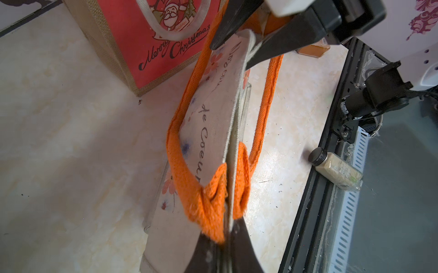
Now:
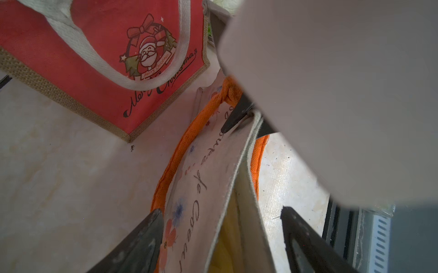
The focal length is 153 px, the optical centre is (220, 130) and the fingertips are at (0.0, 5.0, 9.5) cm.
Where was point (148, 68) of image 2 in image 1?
[168, 28]
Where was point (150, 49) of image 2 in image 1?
[173, 10]
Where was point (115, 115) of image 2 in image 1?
[133, 63]
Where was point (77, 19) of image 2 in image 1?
out of view
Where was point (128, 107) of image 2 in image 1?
[144, 60]
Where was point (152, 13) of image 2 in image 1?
out of view
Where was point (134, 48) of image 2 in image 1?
[161, 3]
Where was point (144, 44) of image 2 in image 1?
[169, 4]
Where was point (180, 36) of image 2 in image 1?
[201, 2]
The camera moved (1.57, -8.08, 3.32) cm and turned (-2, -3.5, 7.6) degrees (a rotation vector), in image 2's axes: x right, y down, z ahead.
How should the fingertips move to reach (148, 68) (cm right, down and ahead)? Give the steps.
Match in image 1: (168, 28)
Lens distortion: small, but non-square pixels can throw off triangulation
Depth ≈ 26.1 cm
Right of the camera ≈ -12.3 cm
Down from the camera ≈ -10.0 cm
From the fingertips = (right, down, depth) - fingertips = (-12.3, -10.0, 26.1) - (0.0, 5.0, 9.5) = (-12.3, -15.0, 16.6) cm
Between the fingers? no
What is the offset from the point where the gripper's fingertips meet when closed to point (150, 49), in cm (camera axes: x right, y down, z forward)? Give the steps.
Match in image 1: (173, 10)
Lens distortion: small, but non-square pixels can throw off triangulation
Depth ≈ 24.0 cm
Right of the camera ≈ -11.1 cm
Down from the camera ≈ -12.0 cm
From the fingertips = (right, down, depth) - fingertips = (-11.1, -12.0, 24.0) - (0.0, 5.0, 9.5) = (-11.1, -17.0, 14.5) cm
Between the fingers? no
